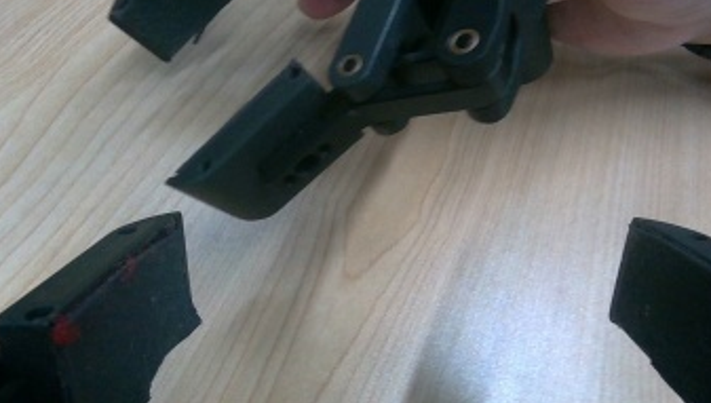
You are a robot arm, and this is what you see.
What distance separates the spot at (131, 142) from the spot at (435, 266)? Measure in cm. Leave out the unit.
11.0

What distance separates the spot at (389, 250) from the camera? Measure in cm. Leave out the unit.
14.7

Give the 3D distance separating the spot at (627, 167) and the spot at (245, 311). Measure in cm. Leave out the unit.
15.6

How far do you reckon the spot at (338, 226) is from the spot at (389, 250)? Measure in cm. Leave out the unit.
1.8

